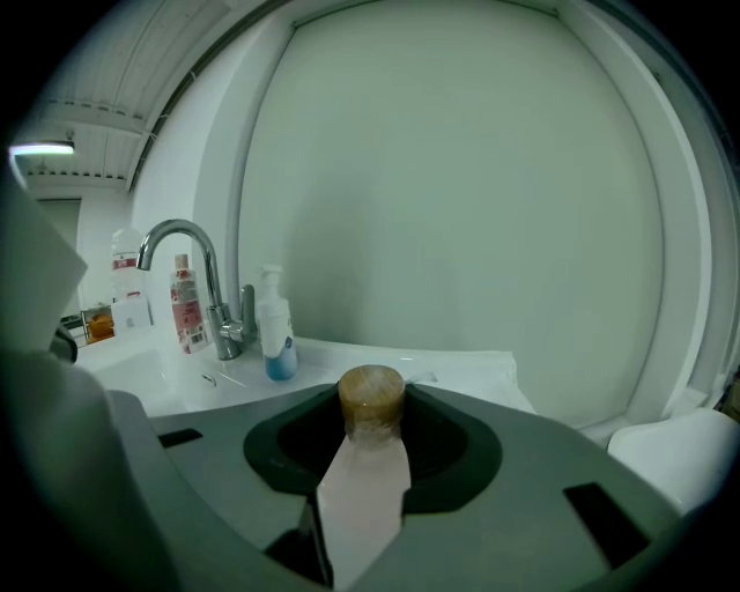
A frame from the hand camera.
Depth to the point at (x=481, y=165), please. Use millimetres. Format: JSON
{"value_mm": 310}
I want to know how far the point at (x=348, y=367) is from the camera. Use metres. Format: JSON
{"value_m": 0.261}
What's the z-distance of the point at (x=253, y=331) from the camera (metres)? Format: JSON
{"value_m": 0.282}
